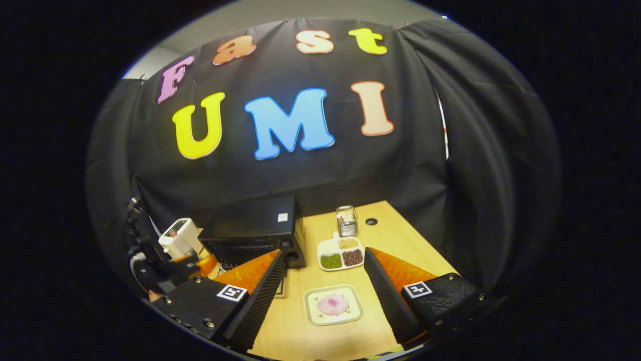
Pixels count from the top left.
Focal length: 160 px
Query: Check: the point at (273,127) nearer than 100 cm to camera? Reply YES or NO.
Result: YES
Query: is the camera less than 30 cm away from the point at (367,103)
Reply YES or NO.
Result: NO
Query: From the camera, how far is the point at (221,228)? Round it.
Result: The point at (221,228) sits about 44 cm away.
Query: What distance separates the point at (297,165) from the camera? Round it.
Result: I'd say 68 cm.
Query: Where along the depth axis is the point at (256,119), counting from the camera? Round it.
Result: It's 58 cm away.
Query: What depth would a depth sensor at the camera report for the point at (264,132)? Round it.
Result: Close to 61 cm.
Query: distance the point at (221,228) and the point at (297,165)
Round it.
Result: 42 cm
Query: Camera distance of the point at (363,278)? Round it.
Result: Somewhere near 39 cm.
